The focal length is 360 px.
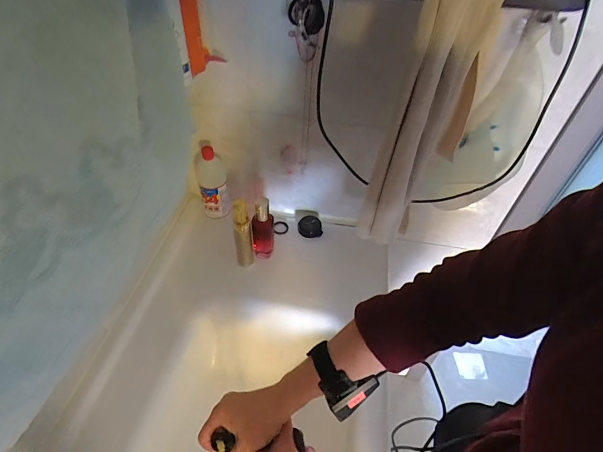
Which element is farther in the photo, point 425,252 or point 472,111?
point 425,252

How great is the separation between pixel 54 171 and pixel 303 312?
0.52 metres

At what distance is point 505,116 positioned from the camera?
2.150ft

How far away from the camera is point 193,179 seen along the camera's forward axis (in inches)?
33.32

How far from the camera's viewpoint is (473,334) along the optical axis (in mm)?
359

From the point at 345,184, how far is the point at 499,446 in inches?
21.37

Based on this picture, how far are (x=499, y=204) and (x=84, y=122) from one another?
77.9cm

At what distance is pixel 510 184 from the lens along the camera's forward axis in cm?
73.9

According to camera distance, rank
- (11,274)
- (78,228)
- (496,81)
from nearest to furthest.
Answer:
(11,274), (78,228), (496,81)

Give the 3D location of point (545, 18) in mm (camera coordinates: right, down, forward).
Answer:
(360, -306, 532)

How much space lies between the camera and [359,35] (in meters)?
0.63

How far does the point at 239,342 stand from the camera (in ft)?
2.43

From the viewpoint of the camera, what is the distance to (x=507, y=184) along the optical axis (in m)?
0.74

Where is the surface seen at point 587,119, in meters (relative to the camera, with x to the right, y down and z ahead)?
(0.519, -0.194, 0.654)

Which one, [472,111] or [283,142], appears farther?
[283,142]

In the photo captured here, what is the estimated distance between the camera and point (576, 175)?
897mm

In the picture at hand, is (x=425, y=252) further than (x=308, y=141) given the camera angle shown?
Yes

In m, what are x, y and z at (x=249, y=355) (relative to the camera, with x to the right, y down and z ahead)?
(-0.107, 0.266, 0.743)

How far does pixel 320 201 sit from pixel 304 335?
0.31 meters

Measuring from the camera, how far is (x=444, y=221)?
0.82 meters

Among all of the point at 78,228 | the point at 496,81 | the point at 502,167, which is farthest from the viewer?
the point at 502,167

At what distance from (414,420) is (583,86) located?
0.69m

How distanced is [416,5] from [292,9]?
202 millimetres
